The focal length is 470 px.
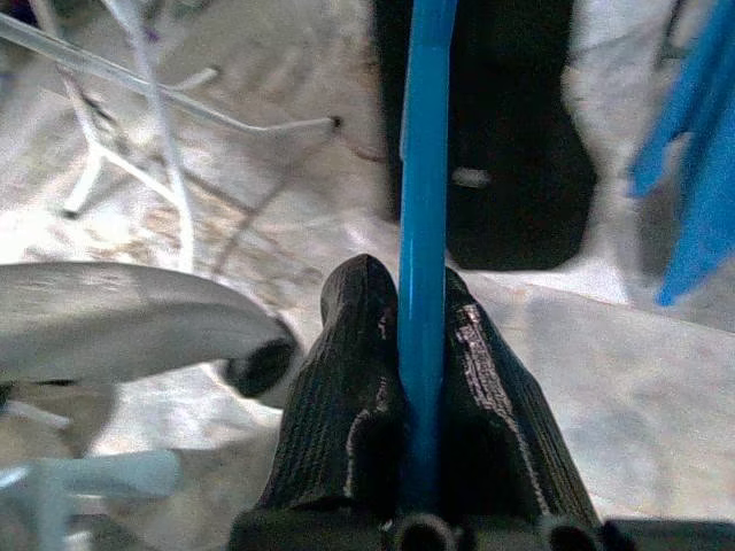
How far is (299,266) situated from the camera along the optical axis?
3.267ft

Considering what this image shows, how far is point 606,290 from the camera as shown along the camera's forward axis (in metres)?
0.817

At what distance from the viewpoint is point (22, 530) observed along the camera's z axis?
62.2 cm

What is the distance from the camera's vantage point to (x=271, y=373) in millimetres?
524

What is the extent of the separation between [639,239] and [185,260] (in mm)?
966

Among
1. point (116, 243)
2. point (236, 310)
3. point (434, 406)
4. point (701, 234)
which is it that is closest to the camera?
point (434, 406)

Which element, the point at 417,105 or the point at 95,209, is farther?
the point at 95,209

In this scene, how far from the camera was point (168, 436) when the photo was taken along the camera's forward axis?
0.944 metres

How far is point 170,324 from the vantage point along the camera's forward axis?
405mm

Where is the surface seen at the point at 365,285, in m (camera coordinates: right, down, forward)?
(0.000, 0.002, 0.079)

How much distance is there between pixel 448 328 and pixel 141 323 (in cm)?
36.9

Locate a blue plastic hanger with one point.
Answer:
[424, 172]

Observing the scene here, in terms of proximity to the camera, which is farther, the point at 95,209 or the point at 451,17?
the point at 95,209

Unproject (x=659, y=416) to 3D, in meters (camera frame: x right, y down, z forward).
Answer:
(0.456, 0.222, 0.720)

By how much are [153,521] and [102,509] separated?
9.3 cm

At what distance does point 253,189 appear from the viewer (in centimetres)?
114.4

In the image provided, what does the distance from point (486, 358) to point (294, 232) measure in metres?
0.993

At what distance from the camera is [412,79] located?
8.4cm
